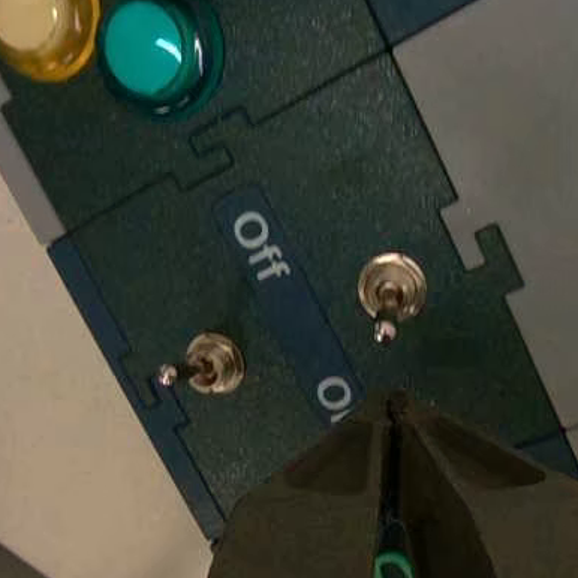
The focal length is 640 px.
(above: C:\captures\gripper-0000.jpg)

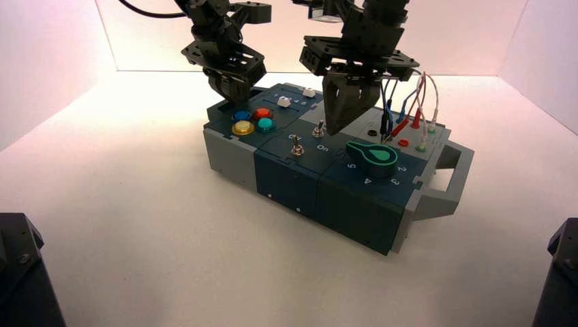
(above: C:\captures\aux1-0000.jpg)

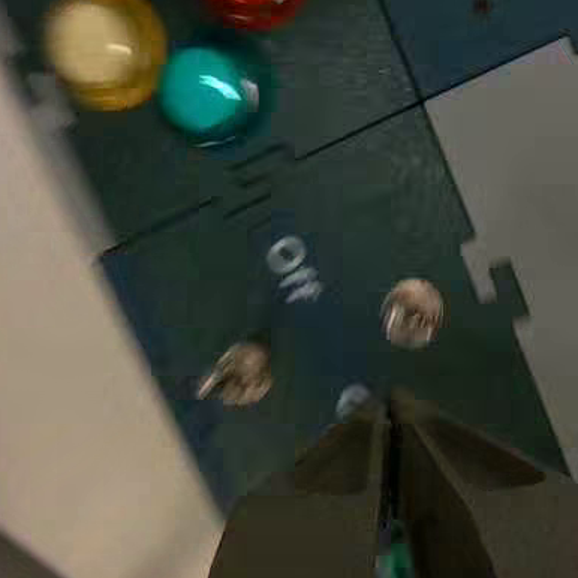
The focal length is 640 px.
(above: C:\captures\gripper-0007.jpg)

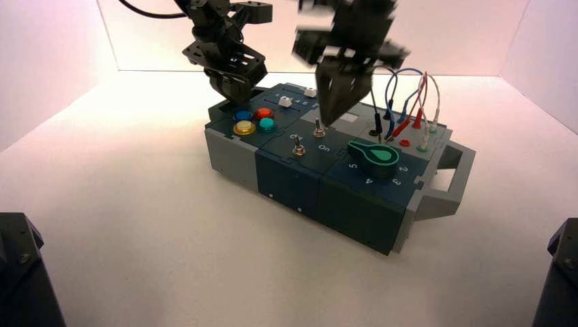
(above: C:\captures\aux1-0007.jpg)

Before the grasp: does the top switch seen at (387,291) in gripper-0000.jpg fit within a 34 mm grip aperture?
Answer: Yep
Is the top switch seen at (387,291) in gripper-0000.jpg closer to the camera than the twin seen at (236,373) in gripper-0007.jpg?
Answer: Yep
